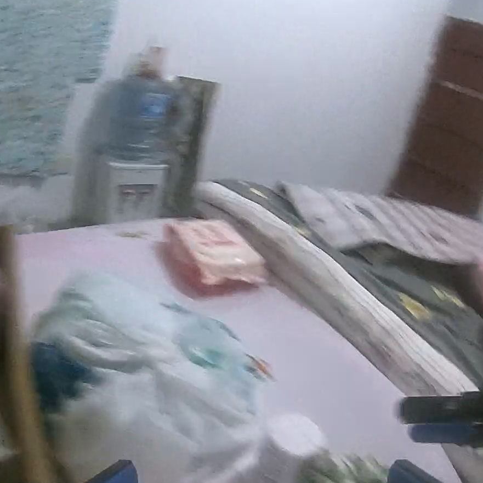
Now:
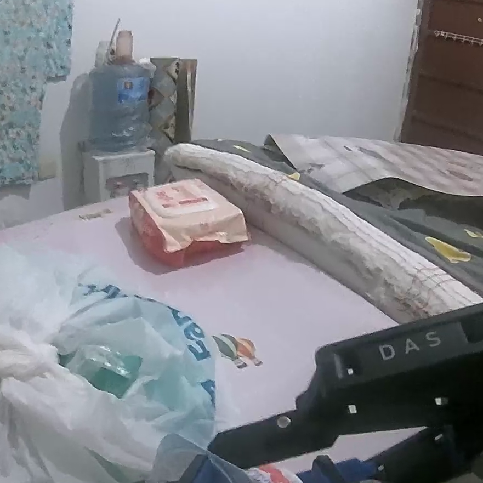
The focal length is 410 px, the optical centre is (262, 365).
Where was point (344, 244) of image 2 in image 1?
[337, 297]
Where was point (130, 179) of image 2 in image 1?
[140, 188]
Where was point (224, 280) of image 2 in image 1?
[246, 313]
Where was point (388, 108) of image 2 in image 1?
[387, 149]
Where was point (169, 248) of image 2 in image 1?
[205, 280]
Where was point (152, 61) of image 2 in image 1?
[179, 79]
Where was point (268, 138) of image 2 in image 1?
[279, 184]
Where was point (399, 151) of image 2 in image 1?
[389, 209]
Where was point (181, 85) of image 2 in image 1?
[201, 106]
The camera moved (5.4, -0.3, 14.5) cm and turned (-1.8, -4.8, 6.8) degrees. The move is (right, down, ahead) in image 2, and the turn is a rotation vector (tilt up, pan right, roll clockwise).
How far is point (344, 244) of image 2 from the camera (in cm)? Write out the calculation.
In image 1: (337, 297)
Lens distortion: too large to triangulate
Estimated depth ≈ 40.2 cm
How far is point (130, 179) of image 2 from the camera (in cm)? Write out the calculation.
In image 1: (140, 188)
Lens distortion: too large to triangulate
Estimated depth ≈ 150.0 cm
